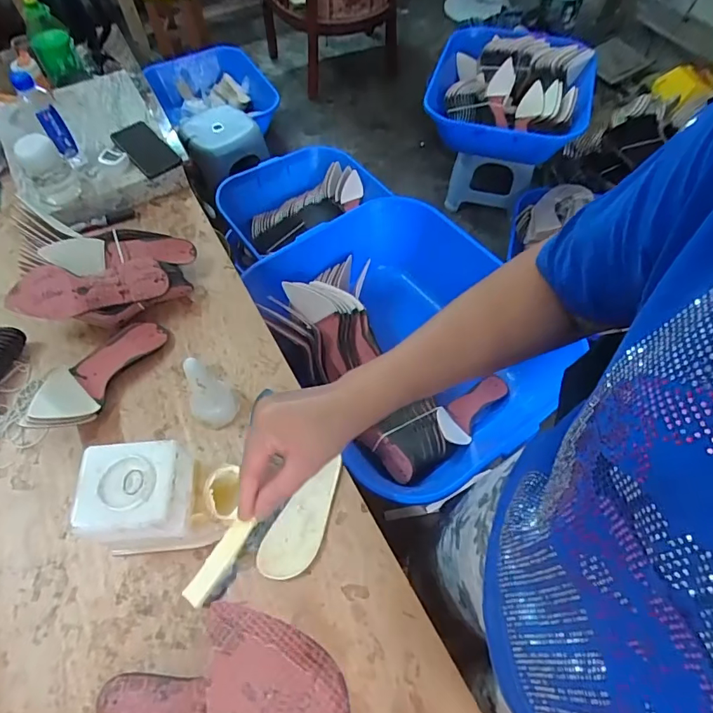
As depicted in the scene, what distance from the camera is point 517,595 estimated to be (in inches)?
13.08

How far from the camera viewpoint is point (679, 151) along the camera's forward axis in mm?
260

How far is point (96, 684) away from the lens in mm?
553

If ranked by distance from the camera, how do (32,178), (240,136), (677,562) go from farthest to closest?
(240,136)
(32,178)
(677,562)

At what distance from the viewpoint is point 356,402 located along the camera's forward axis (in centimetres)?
39.1

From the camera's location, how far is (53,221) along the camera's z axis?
0.770 meters

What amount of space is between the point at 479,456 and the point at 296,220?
107.9 centimetres

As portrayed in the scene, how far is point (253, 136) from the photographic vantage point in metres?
1.686

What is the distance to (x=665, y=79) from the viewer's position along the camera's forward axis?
207.2 centimetres

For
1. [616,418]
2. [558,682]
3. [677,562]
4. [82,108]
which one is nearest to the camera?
[677,562]

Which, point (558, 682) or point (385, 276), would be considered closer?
point (558, 682)

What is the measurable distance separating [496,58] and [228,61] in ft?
3.919

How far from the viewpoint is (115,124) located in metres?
1.016

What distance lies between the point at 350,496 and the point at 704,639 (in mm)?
504

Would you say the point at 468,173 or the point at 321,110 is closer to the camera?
the point at 468,173

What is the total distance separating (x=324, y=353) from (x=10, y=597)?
0.612m

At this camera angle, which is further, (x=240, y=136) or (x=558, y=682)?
(x=240, y=136)

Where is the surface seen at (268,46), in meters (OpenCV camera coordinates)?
(-0.454, -1.591, 2.426)

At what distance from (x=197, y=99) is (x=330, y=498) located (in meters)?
2.252

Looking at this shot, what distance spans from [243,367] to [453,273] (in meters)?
0.638

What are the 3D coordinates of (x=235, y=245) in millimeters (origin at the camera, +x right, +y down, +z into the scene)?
(-412, -379, 1620)

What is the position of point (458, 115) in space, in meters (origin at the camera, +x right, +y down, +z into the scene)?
(0.339, -0.802, 1.589)

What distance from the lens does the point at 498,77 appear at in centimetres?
160.5
